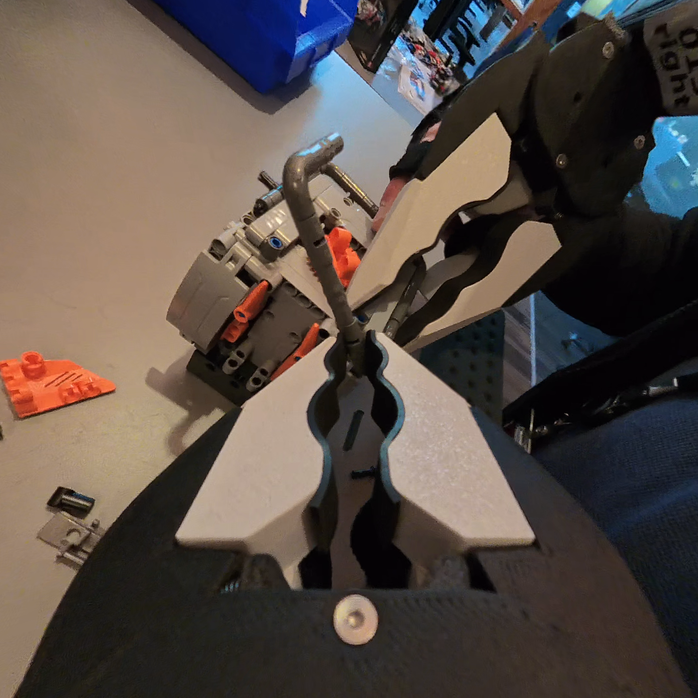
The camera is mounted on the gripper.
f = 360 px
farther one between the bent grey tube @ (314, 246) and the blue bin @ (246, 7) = blue bin
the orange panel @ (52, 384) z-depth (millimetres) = 175
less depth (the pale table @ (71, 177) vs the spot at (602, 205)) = spot at (602, 205)
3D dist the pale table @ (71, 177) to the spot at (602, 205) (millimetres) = 300
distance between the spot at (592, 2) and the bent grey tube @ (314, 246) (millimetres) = 6446
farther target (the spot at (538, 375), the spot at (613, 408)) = spot at (538, 375)
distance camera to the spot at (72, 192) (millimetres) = 231
